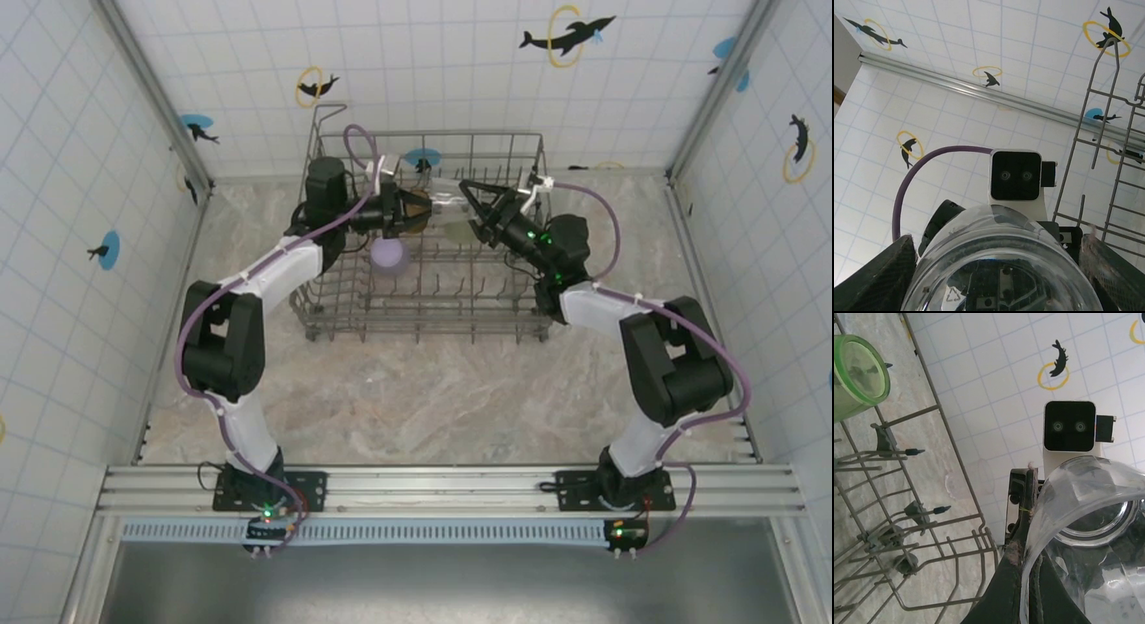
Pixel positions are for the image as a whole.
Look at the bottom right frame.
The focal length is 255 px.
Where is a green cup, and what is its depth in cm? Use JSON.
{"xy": [847, 377], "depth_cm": 21.4}
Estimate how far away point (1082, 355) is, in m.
0.62
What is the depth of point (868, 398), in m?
0.23
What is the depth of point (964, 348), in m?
0.65
